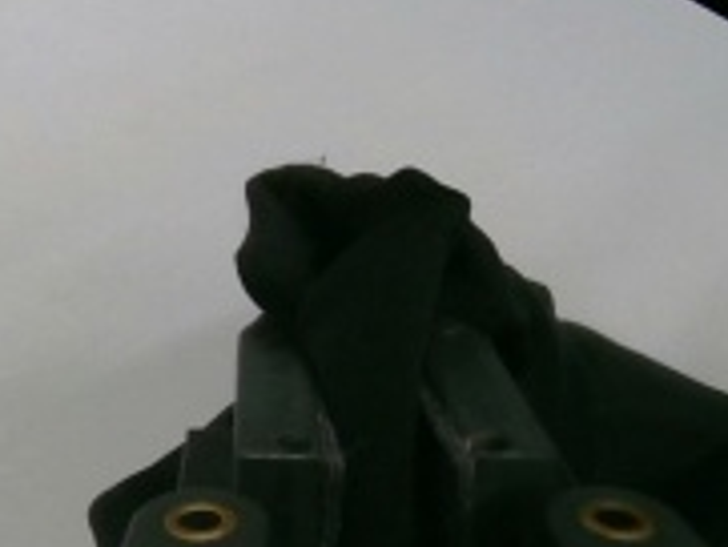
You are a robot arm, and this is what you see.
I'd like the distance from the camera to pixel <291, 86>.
Approximately 0.299 m.

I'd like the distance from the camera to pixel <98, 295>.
Approximately 0.214 m.

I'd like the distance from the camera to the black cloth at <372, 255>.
Approximately 0.114 m.

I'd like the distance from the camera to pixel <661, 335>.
Approximately 0.263 m.

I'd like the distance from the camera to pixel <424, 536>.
Approximately 0.085 m.

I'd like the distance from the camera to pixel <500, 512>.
Approximately 0.079 m.

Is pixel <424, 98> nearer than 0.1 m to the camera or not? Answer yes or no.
No.

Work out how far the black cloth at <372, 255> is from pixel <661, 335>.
Approximately 0.172 m.

